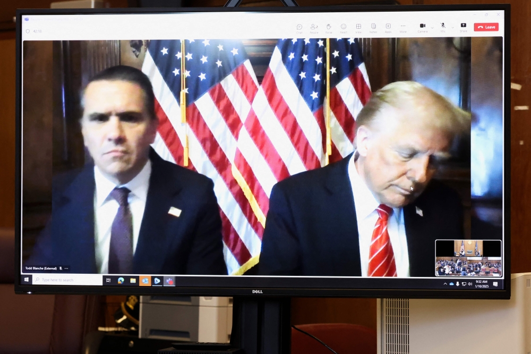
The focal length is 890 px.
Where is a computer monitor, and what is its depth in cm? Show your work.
Location: (264, 150)
Edges: (19, 150), (506, 150)
Size in the image = 506 - 19 = 487 px
True size ≈ 128.0 cm
Depth = focal length * true size / size in the image = 890 * 128.0 / 487 = 233.9 cm
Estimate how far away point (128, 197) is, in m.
2.36
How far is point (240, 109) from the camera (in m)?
2.38
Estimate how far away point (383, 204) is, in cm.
231.6
